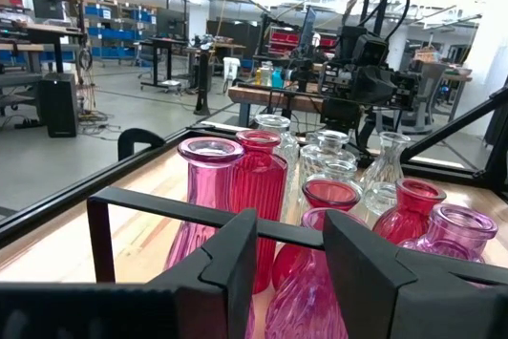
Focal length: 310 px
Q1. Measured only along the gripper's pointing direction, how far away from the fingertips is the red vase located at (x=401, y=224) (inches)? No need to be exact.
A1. 4 inches

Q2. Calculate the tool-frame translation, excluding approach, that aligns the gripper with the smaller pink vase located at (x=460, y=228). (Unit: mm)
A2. right 84 millimetres and down 22 millimetres

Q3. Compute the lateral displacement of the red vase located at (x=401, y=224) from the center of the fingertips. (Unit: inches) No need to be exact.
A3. right 4 inches

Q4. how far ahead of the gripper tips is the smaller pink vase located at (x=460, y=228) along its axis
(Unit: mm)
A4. 34 millimetres

